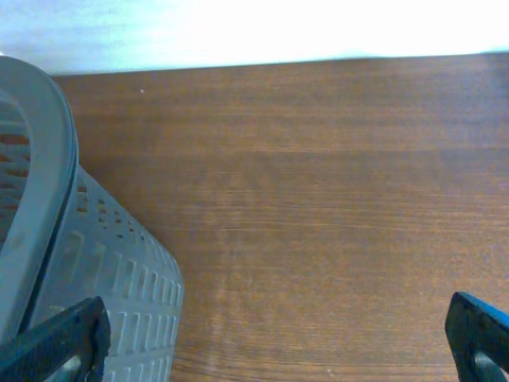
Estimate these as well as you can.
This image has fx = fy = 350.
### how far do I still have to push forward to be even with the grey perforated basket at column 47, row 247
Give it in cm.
4.5 centimetres

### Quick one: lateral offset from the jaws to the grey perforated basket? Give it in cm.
9.5 centimetres to the left

